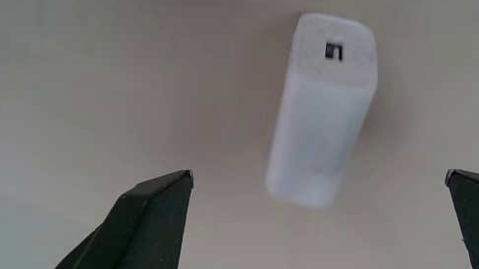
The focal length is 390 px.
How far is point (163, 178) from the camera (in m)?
0.092
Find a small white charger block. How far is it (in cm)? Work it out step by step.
Location: (330, 85)
Endpoints: (281, 103), (363, 120)
Apparent span = sqrt((363 - 281)^2 + (120 - 103)^2) = 84 px
Physical span ≈ 2.4 cm
Depth = focal length * physical span / apparent span = 390 * 2.4 / 84 = 11.1 cm
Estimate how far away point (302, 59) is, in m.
0.102
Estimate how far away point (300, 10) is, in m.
0.115
